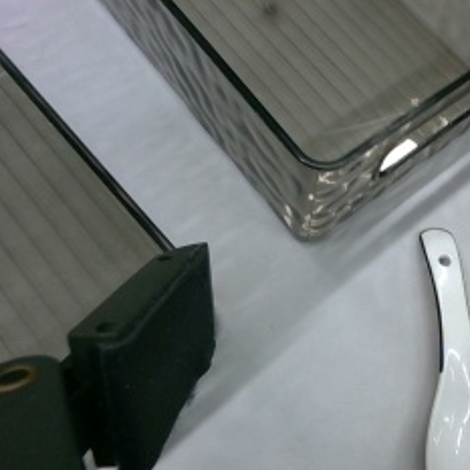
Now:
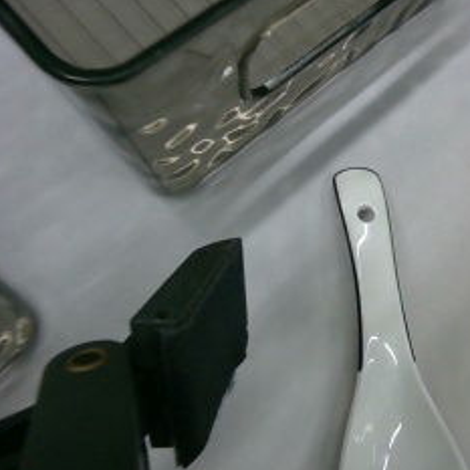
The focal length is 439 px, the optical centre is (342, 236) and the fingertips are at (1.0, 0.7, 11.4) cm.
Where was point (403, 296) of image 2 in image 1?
out of view
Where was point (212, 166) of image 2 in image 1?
[337, 223]
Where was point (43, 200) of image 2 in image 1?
[222, 241]
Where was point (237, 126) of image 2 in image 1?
[358, 196]
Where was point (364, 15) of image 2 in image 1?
[448, 125]
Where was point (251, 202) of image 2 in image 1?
[361, 249]
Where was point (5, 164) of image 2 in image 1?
[200, 215]
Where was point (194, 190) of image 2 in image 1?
[322, 239]
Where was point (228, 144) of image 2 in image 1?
[351, 208]
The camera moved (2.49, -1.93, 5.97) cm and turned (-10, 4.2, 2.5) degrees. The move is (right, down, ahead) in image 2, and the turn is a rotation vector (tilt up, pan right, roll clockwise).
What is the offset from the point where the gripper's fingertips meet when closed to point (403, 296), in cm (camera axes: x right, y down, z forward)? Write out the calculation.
Same point in image 1: out of view, so can't triangulate
Estimated depth ≈ 15.7 cm
Right of the camera = (x - centre x) · depth / focal length = (403 - 342) · 15.7 / 439 = 2.2 cm
Down from the camera = (y - centre y) · depth / focal length = (296 - 236) · 15.7 / 439 = 2.1 cm
Offset = (right, down, depth) - fingertips = (2.2, 2.1, 15.7) - (1.0, 0.7, 11.4) = (1.2, 1.4, 4.3) cm
Would the fingertips close on that exact spot? no
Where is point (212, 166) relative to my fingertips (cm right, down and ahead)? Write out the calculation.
Same point in image 1: (337, 223)
Lens distortion: small
Without the rotation = (337, 223) rotated by (10, -4.2, -2.5) degrees = (302, 146)
Parallax in x = 302 - 212 = 90 px
Pixels from centre = 302 - 342 = -40 px
Depth = (focal length · move right - pixels from centre · move ahead) / parallax = (439 · 2.49 - (-40) · 5.97) / 90 = (1093.11 - (-238.8)) / 90 = 1331.91 / 90 = 14.8 cm
Right of the camera = (x - centre x) · depth / focal length = (212 - 342) · 14.8 / 439 = -4.4 cm
Down from the camera = (y - centre y) · depth / focal length = (166 - 236) · 14.8 / 439 = -2.4 cm
Offset = (right, down, depth) - fingertips = (-4.4, -2.4, 14.8) - (1.0, 0.7, 11.4) = (-5.4, -3.1, 3.4) cm
Would the fingertips close on that exact spot? no
